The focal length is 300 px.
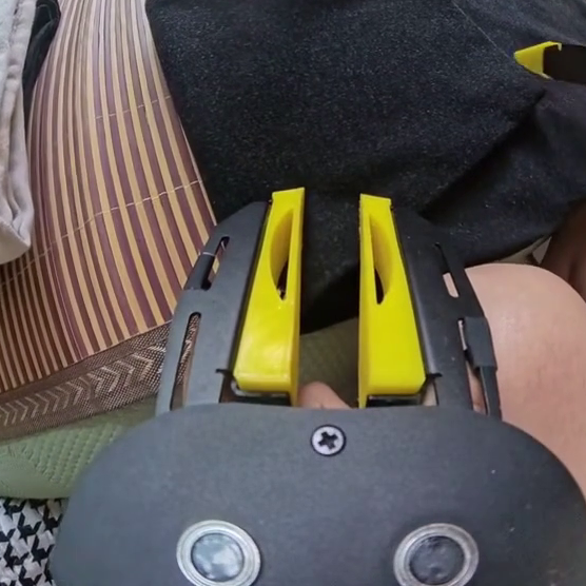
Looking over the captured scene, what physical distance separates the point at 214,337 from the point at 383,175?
15.0 cm

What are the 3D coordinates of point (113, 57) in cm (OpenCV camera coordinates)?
(-17.5, -19.6, 18.5)

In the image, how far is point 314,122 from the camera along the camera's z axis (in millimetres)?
172

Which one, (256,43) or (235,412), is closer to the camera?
(235,412)

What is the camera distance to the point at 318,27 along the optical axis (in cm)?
17.2

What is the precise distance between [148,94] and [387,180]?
199mm

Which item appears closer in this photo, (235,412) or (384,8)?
(235,412)

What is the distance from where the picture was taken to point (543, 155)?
0.180 m

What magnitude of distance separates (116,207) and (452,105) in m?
0.260

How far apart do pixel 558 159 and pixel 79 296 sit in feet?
1.314

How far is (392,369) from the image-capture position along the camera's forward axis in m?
0.071

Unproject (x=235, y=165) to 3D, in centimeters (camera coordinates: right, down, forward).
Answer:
(-3.8, -7.8, 17.3)

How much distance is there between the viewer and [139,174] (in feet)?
0.599

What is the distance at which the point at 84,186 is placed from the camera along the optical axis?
179mm

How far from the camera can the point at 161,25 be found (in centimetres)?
16.2

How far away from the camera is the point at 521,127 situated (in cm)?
17.9

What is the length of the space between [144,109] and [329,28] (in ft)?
0.537

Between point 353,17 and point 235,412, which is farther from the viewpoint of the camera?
point 353,17

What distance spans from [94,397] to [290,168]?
0.670ft

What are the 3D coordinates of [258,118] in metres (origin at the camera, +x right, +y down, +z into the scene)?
(-0.025, -0.112, 0.171)

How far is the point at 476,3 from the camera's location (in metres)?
0.189
